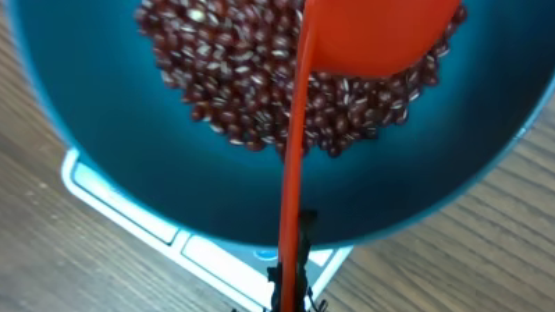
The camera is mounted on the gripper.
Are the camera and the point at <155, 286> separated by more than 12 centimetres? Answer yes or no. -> Yes.
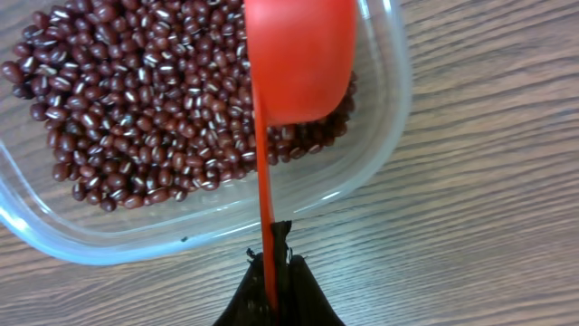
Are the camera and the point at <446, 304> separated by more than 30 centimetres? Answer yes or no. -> No.
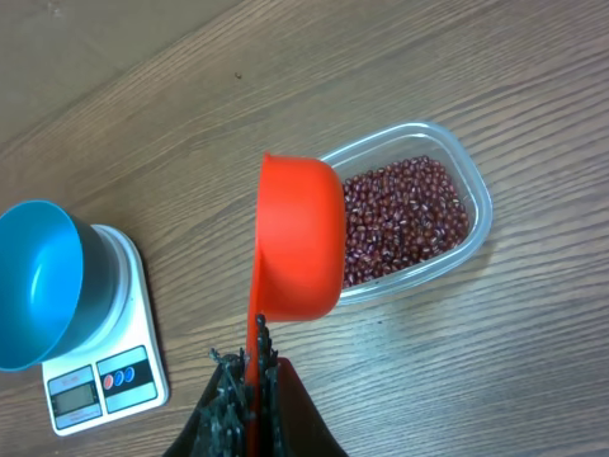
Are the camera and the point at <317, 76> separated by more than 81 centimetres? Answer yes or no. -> No.
